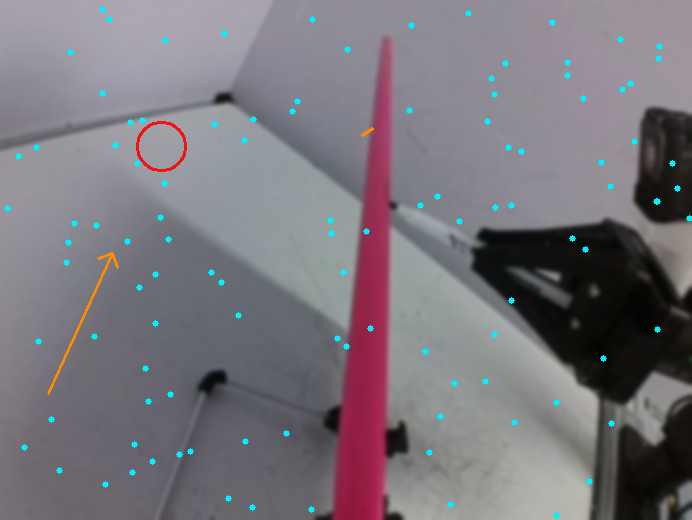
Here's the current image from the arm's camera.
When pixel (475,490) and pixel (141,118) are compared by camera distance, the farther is pixel (141,118).
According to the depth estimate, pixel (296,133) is 76.2 cm from the camera.
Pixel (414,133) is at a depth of 68.8 cm.
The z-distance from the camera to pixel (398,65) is 66.6 cm.
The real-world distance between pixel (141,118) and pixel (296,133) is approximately 23.6 cm.
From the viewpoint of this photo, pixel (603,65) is 55.0 cm away.
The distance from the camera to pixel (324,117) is 73.4 cm.
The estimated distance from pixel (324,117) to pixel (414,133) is 13.9 cm.
